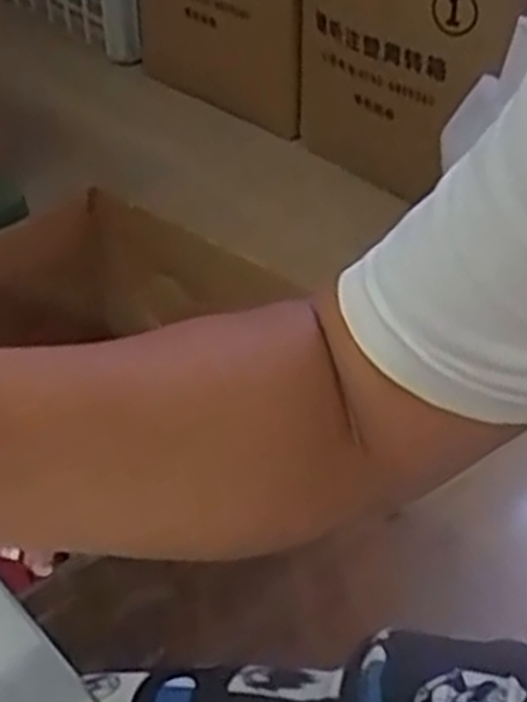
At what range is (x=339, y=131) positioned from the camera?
2142 mm

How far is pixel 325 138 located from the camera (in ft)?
7.299

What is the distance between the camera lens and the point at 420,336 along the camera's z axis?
1.123 ft

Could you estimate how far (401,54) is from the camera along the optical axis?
1.877 m

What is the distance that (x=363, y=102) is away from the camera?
6.578 feet

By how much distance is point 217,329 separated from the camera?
1.220ft

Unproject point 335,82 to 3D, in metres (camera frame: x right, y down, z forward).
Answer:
(0.149, -0.557, 2.041)

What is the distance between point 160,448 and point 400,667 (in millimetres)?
285

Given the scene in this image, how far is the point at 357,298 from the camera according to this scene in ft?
1.192

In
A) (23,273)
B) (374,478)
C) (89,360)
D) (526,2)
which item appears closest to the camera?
(89,360)

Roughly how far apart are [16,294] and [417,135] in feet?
3.595

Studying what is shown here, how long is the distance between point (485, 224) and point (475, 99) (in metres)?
1.326

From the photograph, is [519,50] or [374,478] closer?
[374,478]

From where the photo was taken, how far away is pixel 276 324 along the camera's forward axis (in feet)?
1.283

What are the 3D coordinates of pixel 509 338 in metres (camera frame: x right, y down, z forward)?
(0.080, -0.004, 0.318)

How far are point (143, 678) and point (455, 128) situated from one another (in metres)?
1.232

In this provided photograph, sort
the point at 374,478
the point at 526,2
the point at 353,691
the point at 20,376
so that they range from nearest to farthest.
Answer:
1. the point at 20,376
2. the point at 374,478
3. the point at 353,691
4. the point at 526,2

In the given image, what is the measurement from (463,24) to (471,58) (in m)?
0.110

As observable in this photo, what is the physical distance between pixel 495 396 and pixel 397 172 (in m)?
1.772

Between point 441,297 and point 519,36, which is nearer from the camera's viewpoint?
point 441,297

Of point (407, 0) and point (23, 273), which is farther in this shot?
point (407, 0)

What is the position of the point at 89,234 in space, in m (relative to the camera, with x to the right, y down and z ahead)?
(-0.201, -0.136, 1.163)

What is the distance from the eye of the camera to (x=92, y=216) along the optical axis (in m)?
1.171
